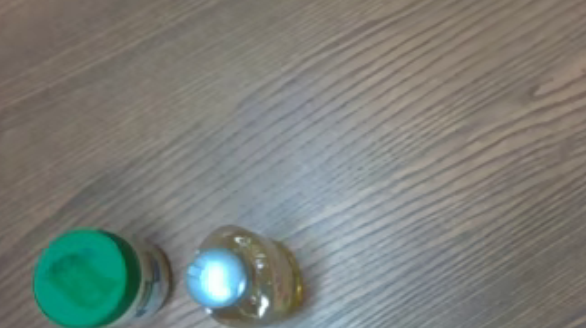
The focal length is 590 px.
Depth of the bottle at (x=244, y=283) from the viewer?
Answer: Somewhere near 36.6 cm.
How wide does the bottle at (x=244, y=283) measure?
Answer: I'd say 6.2 cm.
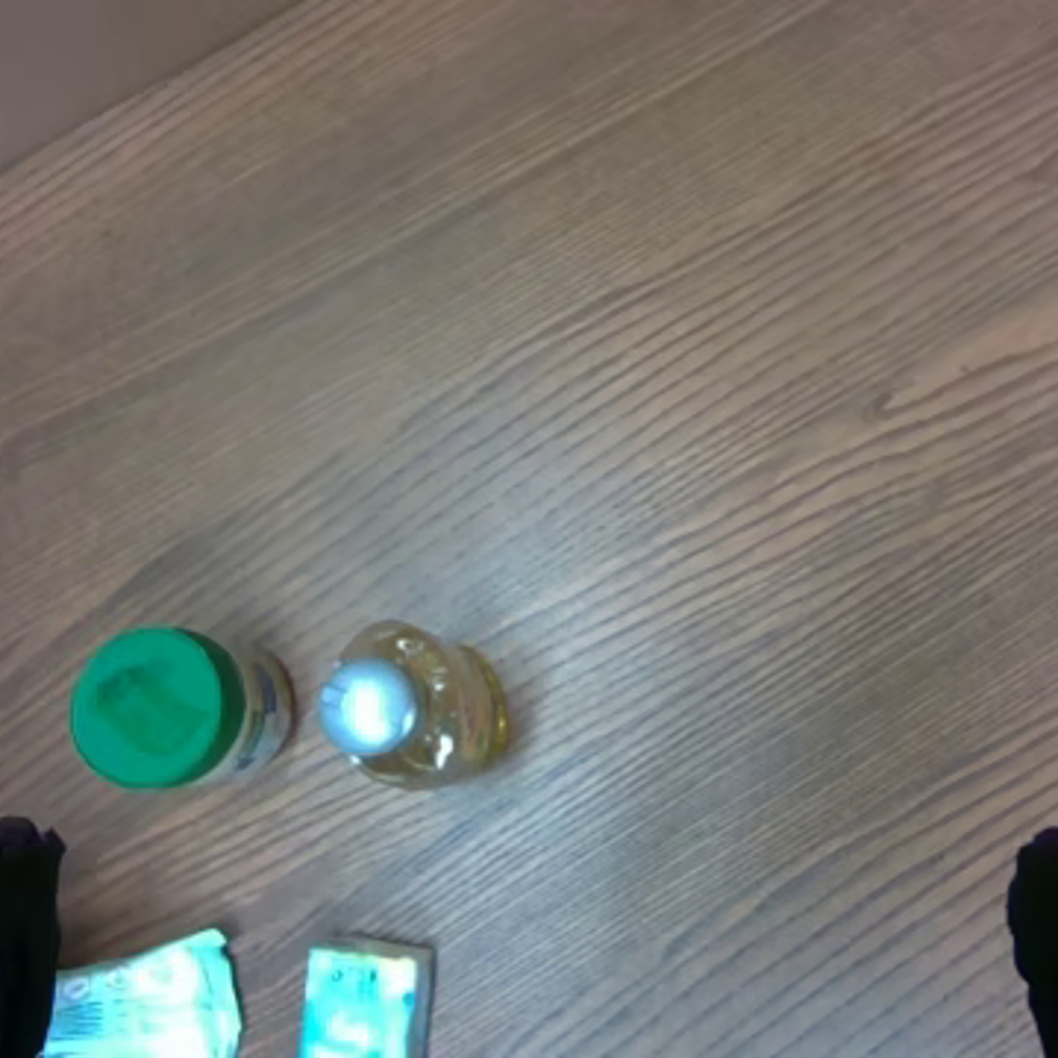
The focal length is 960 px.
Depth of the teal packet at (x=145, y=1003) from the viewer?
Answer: Somewhere near 42.0 cm.
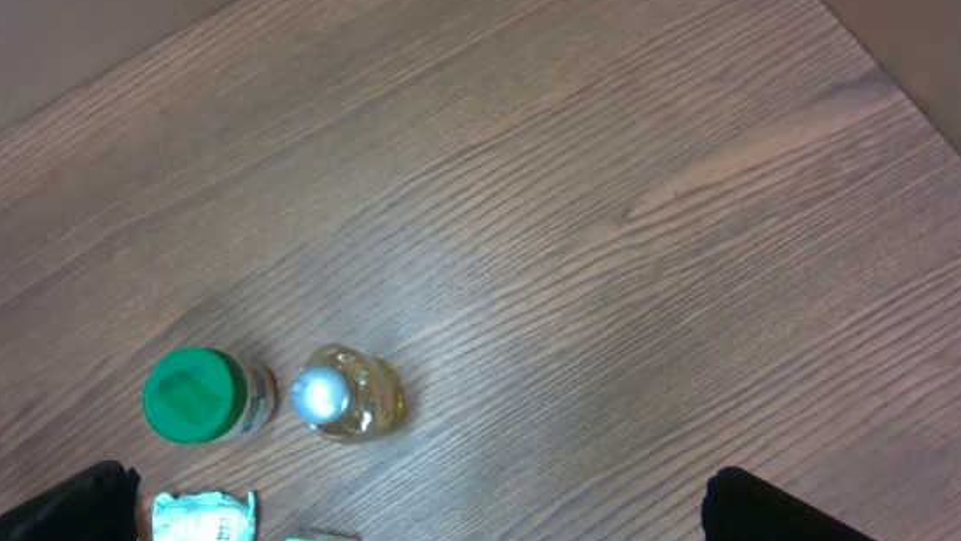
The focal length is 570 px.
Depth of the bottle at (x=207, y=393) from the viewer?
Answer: Somewhere near 38.6 cm.
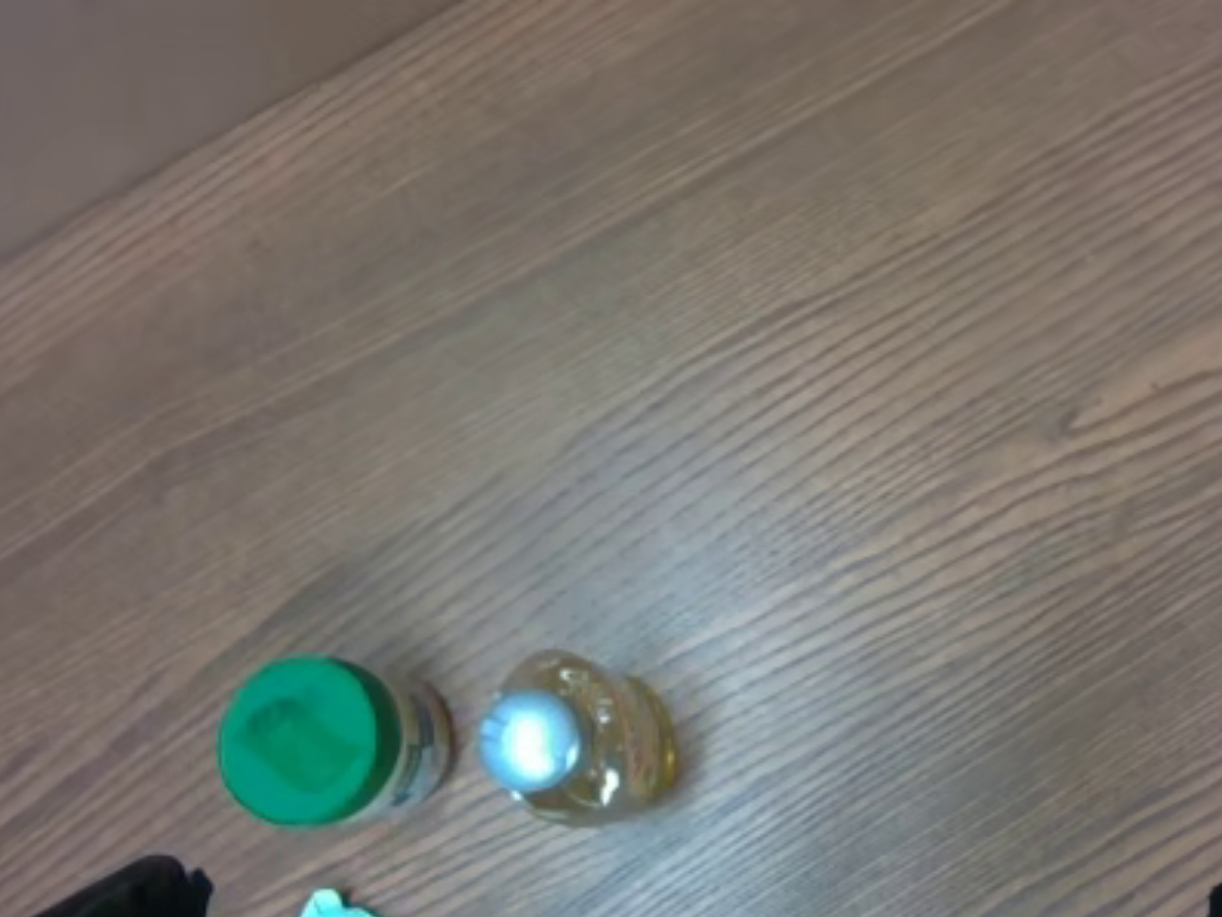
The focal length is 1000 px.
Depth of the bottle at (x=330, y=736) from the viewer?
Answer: Somewhere near 38.6 cm.
